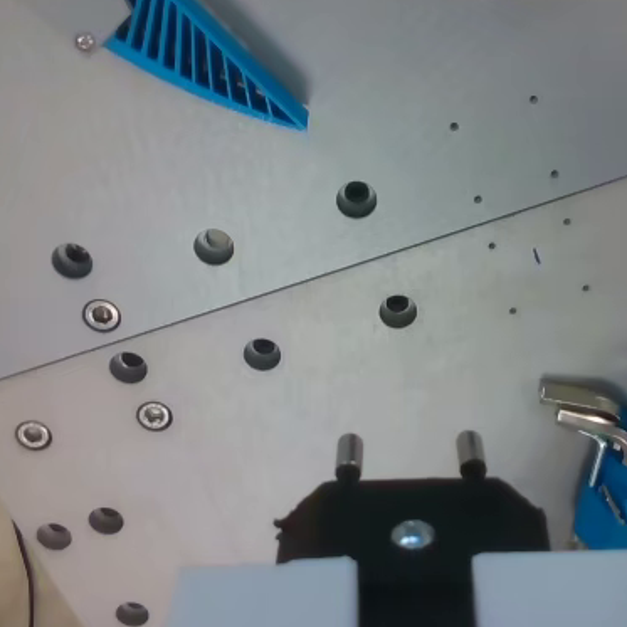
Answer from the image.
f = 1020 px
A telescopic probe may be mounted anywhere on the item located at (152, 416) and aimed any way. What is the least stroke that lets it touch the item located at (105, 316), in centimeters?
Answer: 4.4 centimetres.
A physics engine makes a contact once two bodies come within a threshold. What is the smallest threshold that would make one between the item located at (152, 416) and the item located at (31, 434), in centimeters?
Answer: 4.4 centimetres.
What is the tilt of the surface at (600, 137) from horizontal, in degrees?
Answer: 0°.
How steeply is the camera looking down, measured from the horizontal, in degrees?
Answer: 63°.
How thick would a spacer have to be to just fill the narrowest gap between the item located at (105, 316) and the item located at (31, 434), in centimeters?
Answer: 6.4 centimetres.
